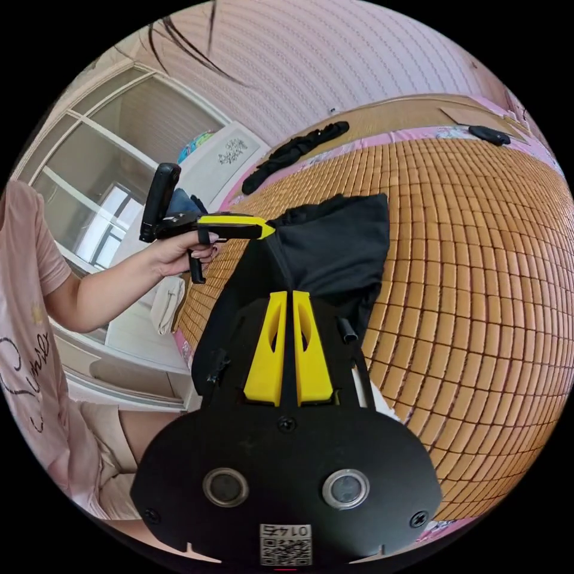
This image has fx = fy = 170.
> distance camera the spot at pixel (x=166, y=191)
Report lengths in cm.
16.4 centimetres
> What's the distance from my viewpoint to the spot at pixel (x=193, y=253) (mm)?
228 millimetres
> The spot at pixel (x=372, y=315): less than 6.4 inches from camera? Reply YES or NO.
NO
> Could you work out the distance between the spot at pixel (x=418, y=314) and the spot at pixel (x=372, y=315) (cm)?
6.2 centimetres
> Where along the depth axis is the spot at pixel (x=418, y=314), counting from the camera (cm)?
16.8 centimetres
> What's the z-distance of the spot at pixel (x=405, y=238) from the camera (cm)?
21.8 centimetres
